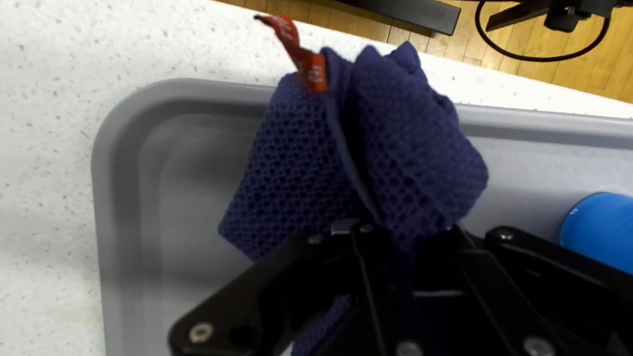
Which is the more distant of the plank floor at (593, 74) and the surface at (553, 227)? The plank floor at (593, 74).
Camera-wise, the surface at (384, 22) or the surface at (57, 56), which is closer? The surface at (57, 56).
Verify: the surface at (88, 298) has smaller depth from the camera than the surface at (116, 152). No.
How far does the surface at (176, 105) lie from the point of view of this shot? 20.3 centimetres.
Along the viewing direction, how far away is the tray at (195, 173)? 22.5 centimetres.
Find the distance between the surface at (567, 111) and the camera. 23.0 centimetres.
